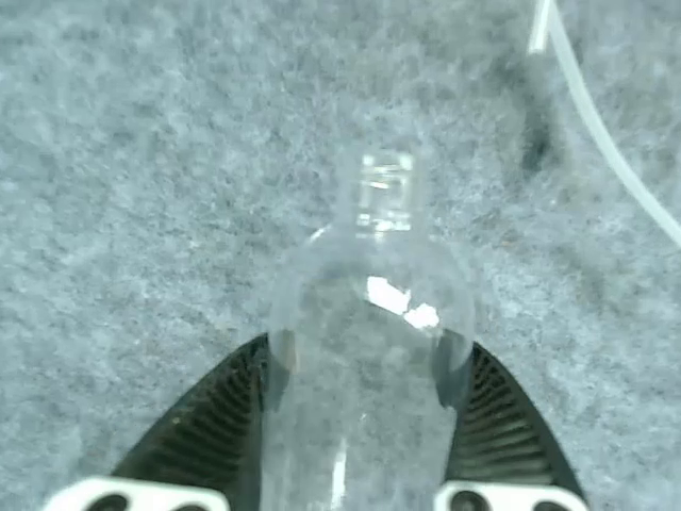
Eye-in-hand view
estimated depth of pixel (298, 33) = 11 cm.
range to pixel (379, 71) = 12 cm.
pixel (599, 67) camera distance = 12 cm.
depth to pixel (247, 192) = 12 cm.
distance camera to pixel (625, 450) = 14 cm.
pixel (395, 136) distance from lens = 12 cm.
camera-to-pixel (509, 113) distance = 12 cm.
